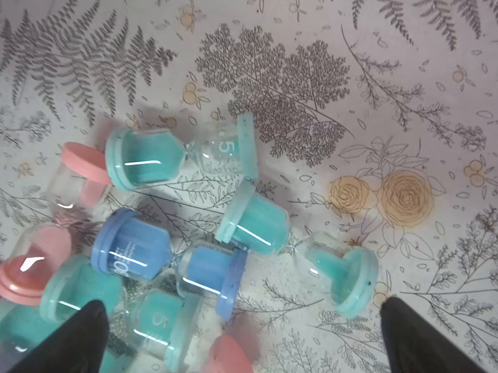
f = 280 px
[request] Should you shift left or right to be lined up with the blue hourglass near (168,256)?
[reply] left
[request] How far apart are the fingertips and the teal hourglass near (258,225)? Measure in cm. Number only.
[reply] 8.6
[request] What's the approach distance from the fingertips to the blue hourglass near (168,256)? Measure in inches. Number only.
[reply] 3.4
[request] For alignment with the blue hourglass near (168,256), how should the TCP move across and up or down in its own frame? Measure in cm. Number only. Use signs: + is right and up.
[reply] [-5.4, -6.0]
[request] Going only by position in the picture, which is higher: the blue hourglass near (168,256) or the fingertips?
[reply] the blue hourglass near (168,256)
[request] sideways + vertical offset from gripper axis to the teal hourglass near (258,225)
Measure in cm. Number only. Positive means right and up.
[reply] [1.0, -2.8]
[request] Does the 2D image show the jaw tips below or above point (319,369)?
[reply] above
